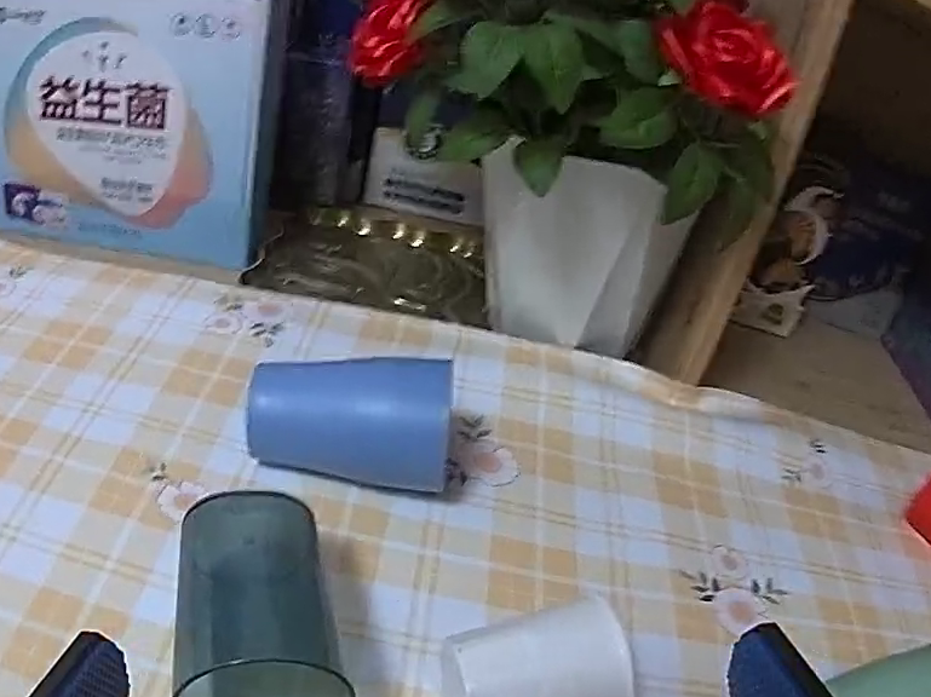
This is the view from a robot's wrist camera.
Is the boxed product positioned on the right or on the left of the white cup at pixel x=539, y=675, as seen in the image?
left
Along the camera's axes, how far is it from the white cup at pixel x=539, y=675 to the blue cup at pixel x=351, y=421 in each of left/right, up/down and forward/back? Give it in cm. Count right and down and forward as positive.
(-8.2, -10.0, +9.8)
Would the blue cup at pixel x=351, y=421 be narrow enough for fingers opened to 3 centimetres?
Nope
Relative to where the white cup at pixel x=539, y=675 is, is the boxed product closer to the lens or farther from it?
farther
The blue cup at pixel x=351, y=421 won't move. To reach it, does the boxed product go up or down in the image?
down
